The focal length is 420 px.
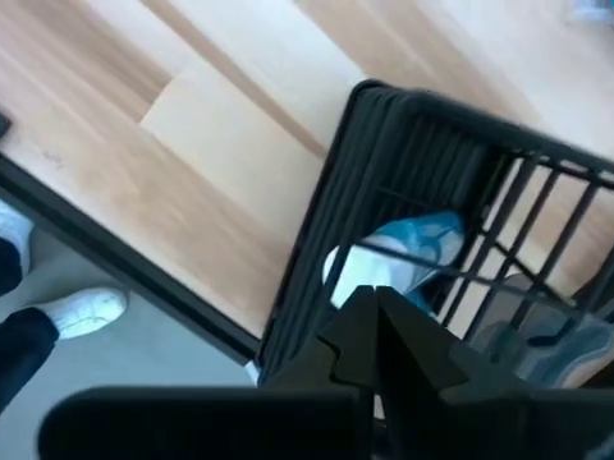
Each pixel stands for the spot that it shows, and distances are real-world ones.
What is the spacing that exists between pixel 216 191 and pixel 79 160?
2.58 inches

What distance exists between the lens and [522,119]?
0.191 m

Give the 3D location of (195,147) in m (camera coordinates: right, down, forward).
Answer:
(-0.053, -0.039, 0.201)

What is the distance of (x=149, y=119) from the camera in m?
0.198

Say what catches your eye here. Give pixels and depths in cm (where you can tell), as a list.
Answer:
- wrapped blue toothbrush (418,243): 16.1 cm
- black wire holder (348,168)

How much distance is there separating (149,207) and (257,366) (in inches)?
4.11

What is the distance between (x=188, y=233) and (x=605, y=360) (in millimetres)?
251

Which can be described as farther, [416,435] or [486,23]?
[486,23]

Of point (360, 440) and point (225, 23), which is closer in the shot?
point (360, 440)

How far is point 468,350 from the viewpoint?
67mm

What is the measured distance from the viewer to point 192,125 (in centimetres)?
19.8

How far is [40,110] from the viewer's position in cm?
19.8

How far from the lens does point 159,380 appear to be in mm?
1236

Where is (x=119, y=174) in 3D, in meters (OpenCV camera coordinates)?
(-0.090, -0.027, 0.207)

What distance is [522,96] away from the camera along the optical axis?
0.188 meters

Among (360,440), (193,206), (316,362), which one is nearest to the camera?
(360,440)

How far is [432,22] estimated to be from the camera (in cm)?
17.9

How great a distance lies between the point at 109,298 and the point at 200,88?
41.73 inches
